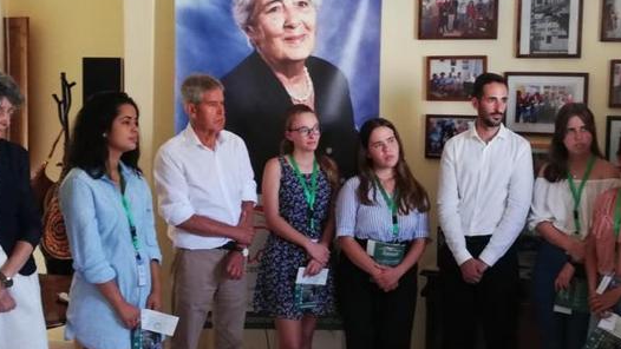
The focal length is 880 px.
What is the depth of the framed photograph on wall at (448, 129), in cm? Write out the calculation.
Opposite edges: (424, 121), (474, 120)
True span ≈ 26.0 cm
Apparent span = sqrt((474 - 424)^2 + (121 - 120)^2) = 50 px
Distance = focal length * true span / apparent span = 880 * 26.0 / 50 = 457.6 cm
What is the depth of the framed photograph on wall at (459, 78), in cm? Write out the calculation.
Opposite edges: (424, 71), (487, 71)
True span ≈ 32.4 cm
Apparent span = 487 - 424 = 63 px
Distance = focal length * true span / apparent span = 880 * 32.4 / 63 = 452.6 cm
